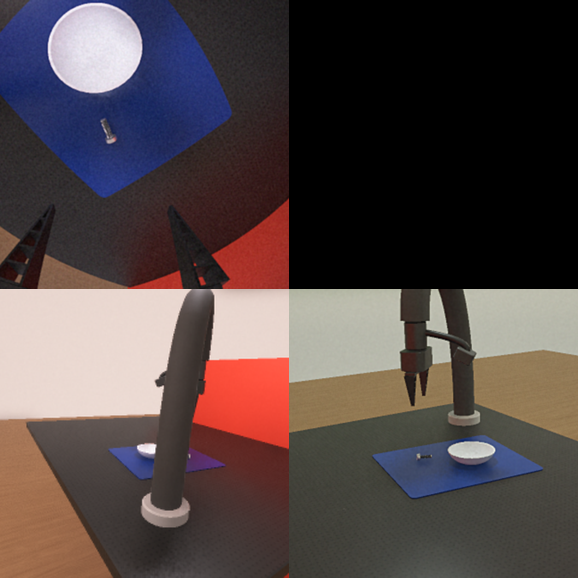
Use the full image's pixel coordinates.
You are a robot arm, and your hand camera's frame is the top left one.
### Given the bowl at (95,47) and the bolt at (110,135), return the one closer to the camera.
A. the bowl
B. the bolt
A. the bowl

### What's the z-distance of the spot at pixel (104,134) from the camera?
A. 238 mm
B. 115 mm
A. 238 mm

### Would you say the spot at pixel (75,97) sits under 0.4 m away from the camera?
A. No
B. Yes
B. Yes

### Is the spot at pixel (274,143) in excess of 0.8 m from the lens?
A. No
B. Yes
A. No

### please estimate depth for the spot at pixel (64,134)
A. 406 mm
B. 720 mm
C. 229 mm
C. 229 mm

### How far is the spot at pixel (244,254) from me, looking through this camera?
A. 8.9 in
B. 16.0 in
B. 16.0 in

